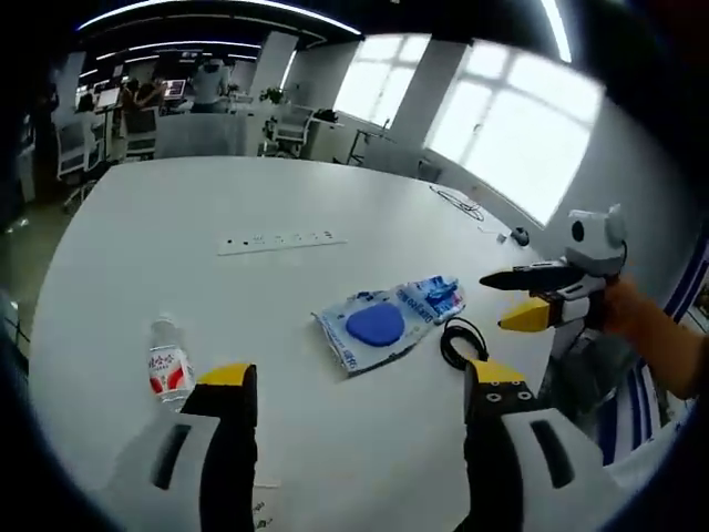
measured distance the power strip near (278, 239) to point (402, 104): 312.8cm.
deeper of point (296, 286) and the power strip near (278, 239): The power strip near (278, 239).
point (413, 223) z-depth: 79.8cm.
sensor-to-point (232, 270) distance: 35.3cm.
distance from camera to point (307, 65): 423.6cm.
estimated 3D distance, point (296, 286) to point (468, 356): 34.2cm.
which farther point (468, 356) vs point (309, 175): Point (309, 175).
